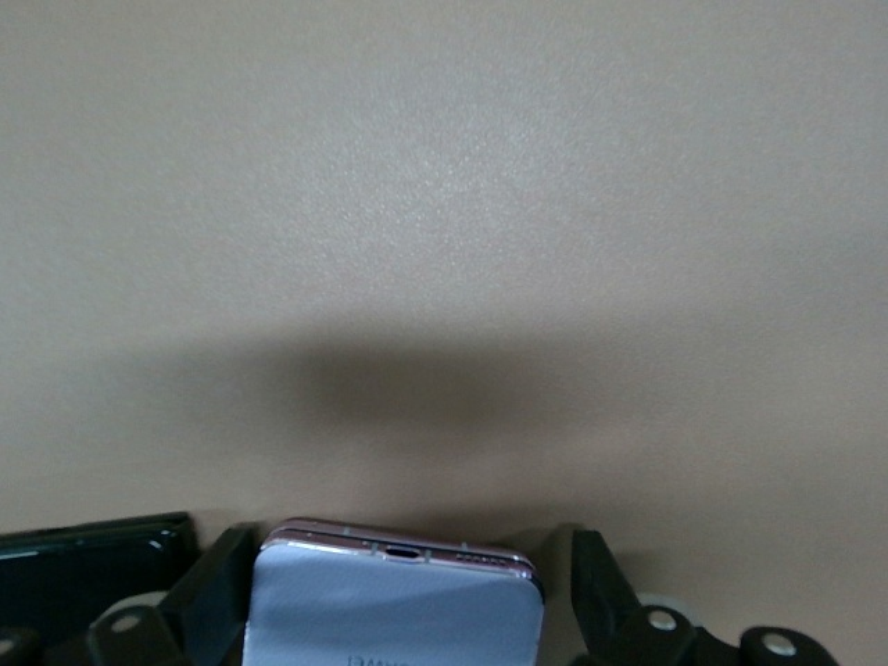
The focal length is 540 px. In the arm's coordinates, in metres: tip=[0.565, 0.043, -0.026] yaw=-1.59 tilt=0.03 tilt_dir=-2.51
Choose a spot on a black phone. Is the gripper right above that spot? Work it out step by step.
Black phone: pixel (86, 576)
Going straight down, the gripper lands at: (414, 542)
Offset right in the image ≈ -0.084 m
Offset up in the image ≈ 0.005 m (as if seen from straight overhead; perspective puts the point's pixel below the landing spot)
Image right, in the arm's axes = (cos(yaw), sin(yaw)) = (cos(-1.59), sin(-1.59)) = (-0.019, -1.000)
Image up, in the arm's axes = (-sin(yaw), cos(yaw)) = (1.000, -0.019)
Move = offset right × image right + offset up × image up = -0.084 × (-0.019, -1.000) + 0.005 × (1.000, -0.019) = (0.007, 0.084) m
Goal = tip + move = (0.565, 0.043) + (0.007, 0.084) = (0.572, 0.127) m
Distance to move = √(0.007² + 0.084²) = 0.084 m
Lined up (within 0.02 m)? 0.084 ≥ 0.02, so no
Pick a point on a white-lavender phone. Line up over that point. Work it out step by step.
White-lavender phone: pixel (393, 608)
Going straight down, the gripper lands at: (414, 542)
Offset right in the image ≈ -0.004 m
Offset up in the image ≈ -0.001 m
Image right, in the arm's axes = (cos(yaw), sin(yaw)) = (cos(-1.59), sin(-1.59)) = (-0.019, -1.000)
Image up, in the arm's axes = (-sin(yaw), cos(yaw)) = (1.000, -0.019)
Move = offset right × image right + offset up × image up = -0.004 × (-0.019, -1.000) + (-0.001) × (1.000, -0.019) = (-0.001, 0.004) m
Goal = tip + move = (0.565, 0.043) + (-0.001, 0.004) = (0.564, 0.047) m
Distance to move = √((-0.001)² + 0.004²) = 0.004 m
Lined up before the move (within 0.02 m)? 0.004 < 0.02, so yes
